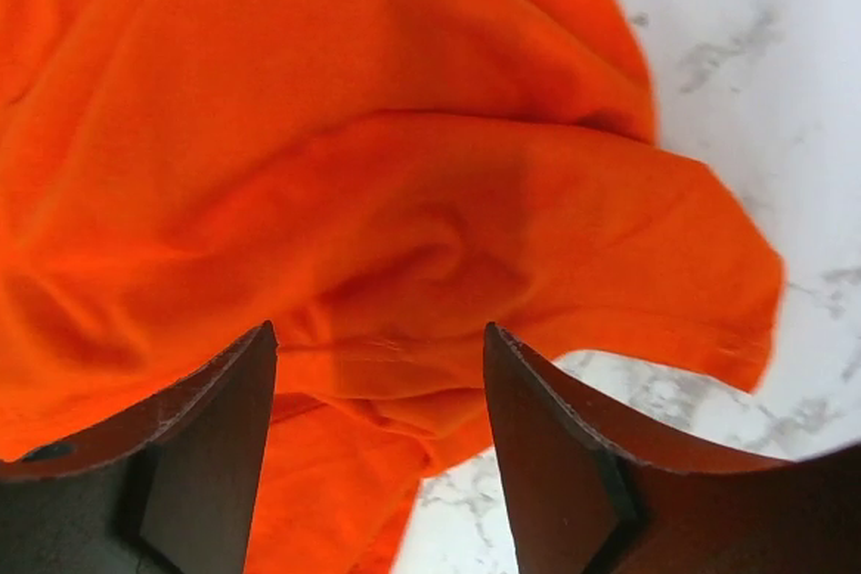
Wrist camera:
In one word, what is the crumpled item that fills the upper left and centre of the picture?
Cloth
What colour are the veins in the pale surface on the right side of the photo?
Grey
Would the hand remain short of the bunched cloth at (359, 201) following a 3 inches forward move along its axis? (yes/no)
no
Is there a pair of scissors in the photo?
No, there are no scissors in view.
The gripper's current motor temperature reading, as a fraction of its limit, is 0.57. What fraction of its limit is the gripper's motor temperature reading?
0.57
